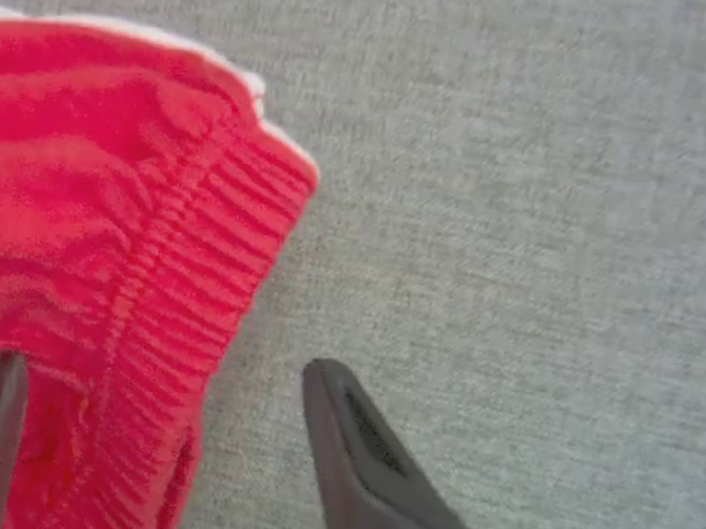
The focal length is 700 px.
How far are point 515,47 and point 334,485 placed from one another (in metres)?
0.092

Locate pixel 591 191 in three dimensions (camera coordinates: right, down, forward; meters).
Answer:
(0.040, -0.013, 0.143)

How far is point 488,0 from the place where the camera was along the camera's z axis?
14.6 centimetres

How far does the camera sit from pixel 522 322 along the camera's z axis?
13.9 centimetres

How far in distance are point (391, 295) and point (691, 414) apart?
0.054 meters

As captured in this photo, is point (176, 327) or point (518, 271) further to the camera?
point (518, 271)

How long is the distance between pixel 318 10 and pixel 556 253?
0.062 m

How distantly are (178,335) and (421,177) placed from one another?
57mm

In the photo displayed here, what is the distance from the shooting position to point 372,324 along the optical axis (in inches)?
5.35

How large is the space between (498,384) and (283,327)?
0.039 meters

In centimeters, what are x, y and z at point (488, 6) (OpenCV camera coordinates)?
(2.4, -4.7, 14.6)

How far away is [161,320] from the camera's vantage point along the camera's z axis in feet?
0.345

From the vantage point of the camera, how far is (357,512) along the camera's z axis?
83 millimetres

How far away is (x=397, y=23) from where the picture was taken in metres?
0.143

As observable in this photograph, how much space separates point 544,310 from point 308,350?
0.041m

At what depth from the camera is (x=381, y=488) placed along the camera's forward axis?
0.083 meters

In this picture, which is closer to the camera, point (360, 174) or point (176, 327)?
point (176, 327)

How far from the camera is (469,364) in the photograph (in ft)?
0.450

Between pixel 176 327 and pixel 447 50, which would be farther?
pixel 447 50

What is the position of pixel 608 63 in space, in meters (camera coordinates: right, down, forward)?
(0.044, -0.036, 0.147)

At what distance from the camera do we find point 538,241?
0.462 ft
